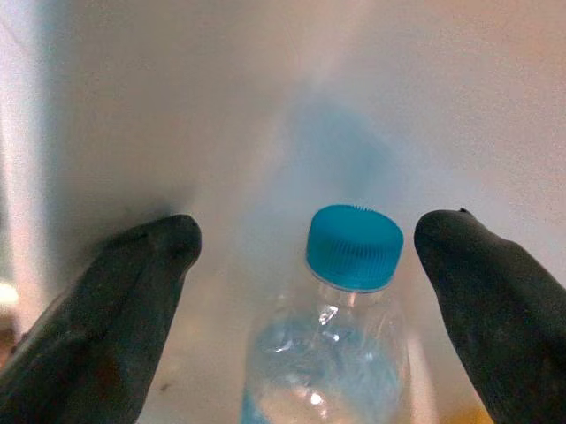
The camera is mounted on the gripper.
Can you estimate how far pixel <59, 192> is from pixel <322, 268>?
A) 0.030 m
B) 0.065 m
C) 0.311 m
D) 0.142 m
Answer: B
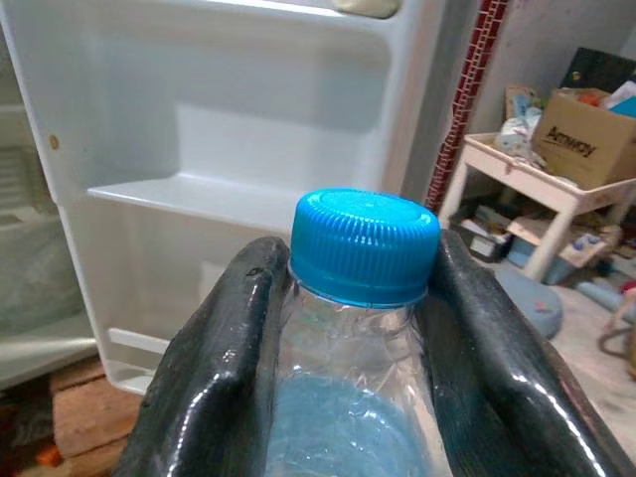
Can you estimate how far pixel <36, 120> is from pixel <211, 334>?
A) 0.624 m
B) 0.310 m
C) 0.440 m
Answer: C
